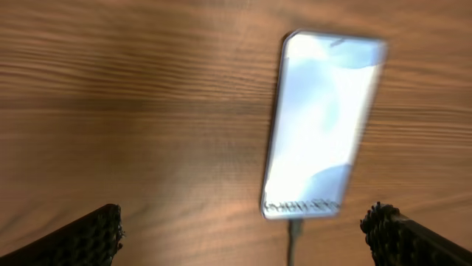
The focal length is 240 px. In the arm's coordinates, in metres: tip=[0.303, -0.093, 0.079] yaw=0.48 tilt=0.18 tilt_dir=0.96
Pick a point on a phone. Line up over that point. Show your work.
Phone: pixel (332, 63)
Where the gripper would land: (215, 130)
Gap right in the picture ~ 0.085 m
Gap up in the picture ~ 0.050 m
Picture right, in the arm's axes = (cos(yaw), sin(yaw)) = (cos(0.48), sin(0.48)) = (0.887, 0.462)
Picture up, in the arm's axes = (-sin(yaw), cos(yaw)) = (-0.462, 0.887)
Move = gap right * picture right + gap up * picture up = 0.085 * (0.887, 0.462) + 0.050 * (-0.462, 0.887) = (0.052, 0.084) m
Goal = tip + move = (0.303, -0.093) + (0.052, 0.084) = (0.355, -0.009) m
Length of the move = sqrt(0.052**2 + 0.084**2) = 0.099 m
Lined up already (within 0.02 m)? 0.099 >= 0.02, so no
